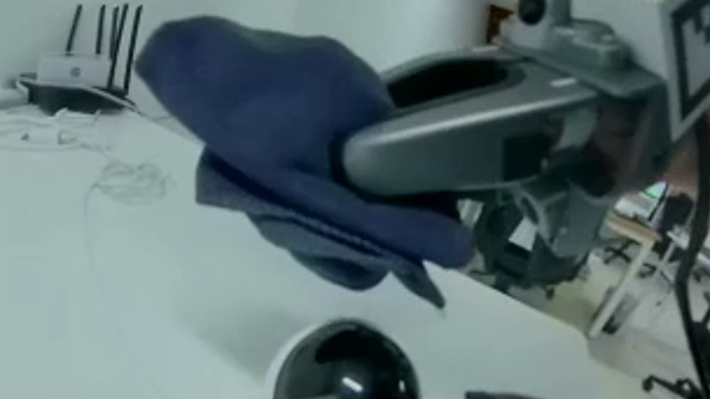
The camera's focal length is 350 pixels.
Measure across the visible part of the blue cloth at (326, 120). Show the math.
True size ≈ 7.0 cm
Opposite edges: (260, 230), (363, 61)
Apparent size = √((363 − 260)² + (230 − 61)²) = 198 px
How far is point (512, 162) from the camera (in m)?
0.121
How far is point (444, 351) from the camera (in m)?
0.311
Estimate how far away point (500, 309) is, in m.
0.416
